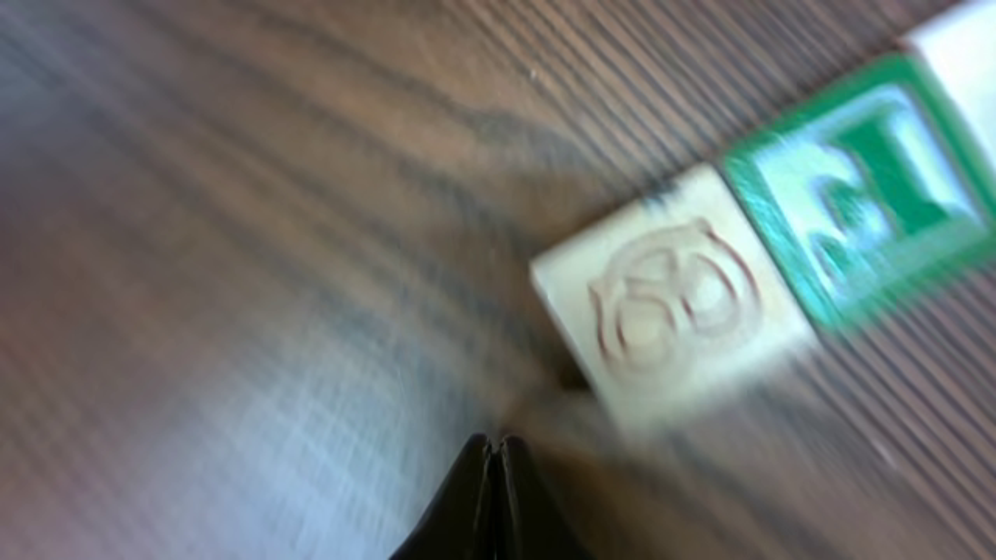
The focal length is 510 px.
[request] The block at [676, 311] closer than 32 mm to the fingertips? True or false?
[reply] False.
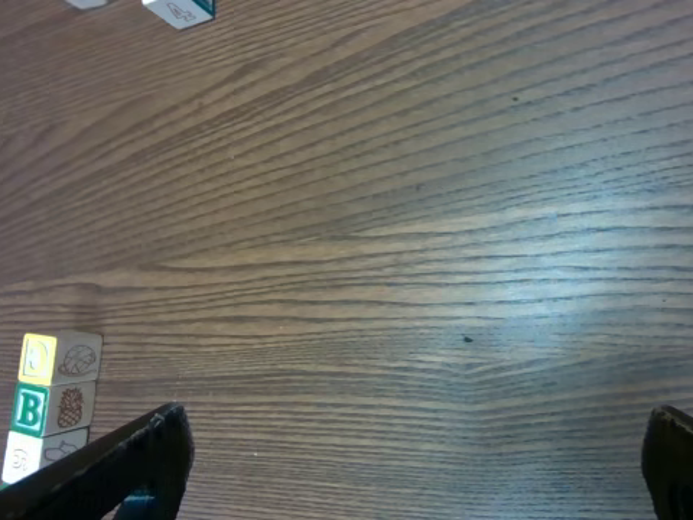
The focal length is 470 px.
[request] The bird block at [54, 409] closer than 200 mm to the fingertips? True or false?
[reply] False.
